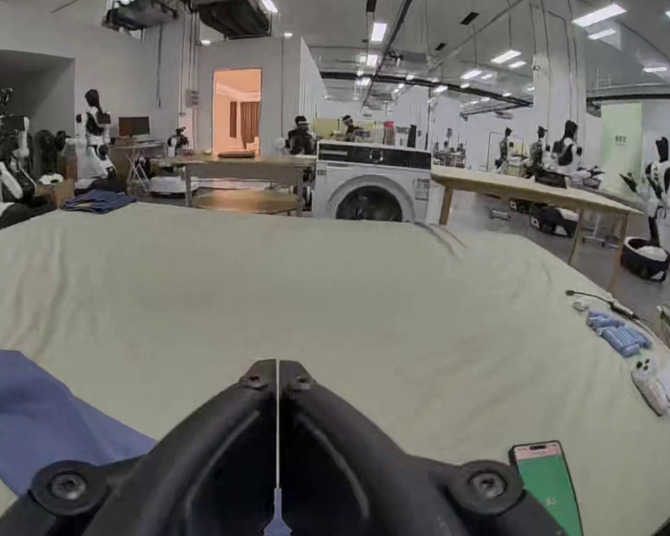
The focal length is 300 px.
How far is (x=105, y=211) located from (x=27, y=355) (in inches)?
33.86

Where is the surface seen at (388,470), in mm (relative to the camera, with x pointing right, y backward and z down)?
(14, -60, 46)

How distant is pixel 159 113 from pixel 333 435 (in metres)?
6.201

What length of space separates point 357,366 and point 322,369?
48mm

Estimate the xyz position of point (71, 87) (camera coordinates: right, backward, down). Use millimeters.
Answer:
(-3856, -2693, -2663)

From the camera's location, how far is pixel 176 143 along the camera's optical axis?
3244 mm

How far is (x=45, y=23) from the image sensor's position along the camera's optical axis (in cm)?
178.2

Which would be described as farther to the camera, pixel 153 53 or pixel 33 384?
pixel 153 53

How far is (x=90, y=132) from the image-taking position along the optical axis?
2581mm

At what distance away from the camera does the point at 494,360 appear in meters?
0.432

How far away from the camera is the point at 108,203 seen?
37.27 inches

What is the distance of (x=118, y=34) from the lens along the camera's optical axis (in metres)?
3.195

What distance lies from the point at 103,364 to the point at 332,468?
1.283 feet

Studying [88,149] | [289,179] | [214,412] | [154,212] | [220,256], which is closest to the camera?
[214,412]

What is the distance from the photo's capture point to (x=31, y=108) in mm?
2603

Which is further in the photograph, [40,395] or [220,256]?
[220,256]

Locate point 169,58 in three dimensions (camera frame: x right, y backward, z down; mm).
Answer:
(-2964, -4072, -3909)

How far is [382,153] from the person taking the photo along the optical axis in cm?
140.3

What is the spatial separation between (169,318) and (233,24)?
5.870 meters

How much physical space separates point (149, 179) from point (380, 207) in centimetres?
367.1

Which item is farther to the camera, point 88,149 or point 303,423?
point 88,149

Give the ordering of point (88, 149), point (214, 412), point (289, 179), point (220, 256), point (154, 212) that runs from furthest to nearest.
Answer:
point (88, 149) → point (289, 179) → point (154, 212) → point (220, 256) → point (214, 412)

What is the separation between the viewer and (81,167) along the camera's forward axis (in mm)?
2807
